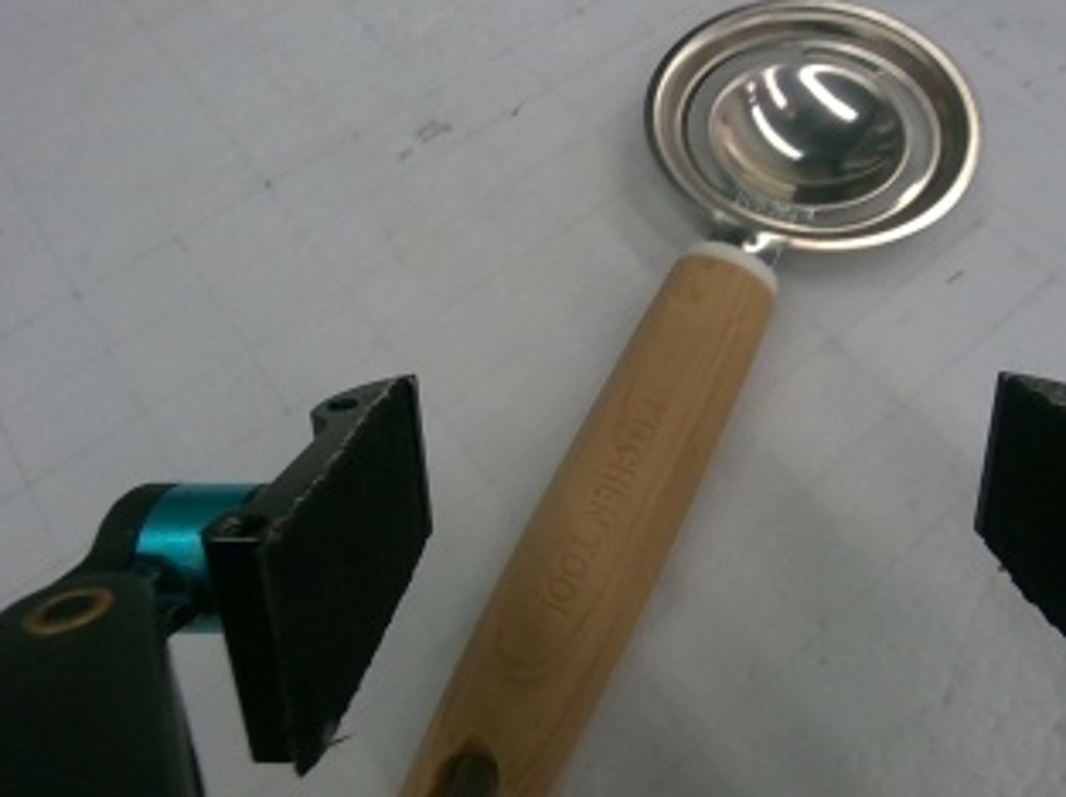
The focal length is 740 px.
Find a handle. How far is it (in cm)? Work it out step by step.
Position in the image: (580, 577)
Edge pixels: (539, 507), (658, 566)
Span in pixels = √((658 − 539)² + (566 − 507)²) = 133 px
True span ≈ 2.2 cm
Distance = focal length × true span ÷ span in pixels = 740 × 2.2 ÷ 133 = 12.2 cm
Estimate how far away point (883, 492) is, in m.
0.137
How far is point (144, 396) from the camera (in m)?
0.153
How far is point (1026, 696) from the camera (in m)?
0.120
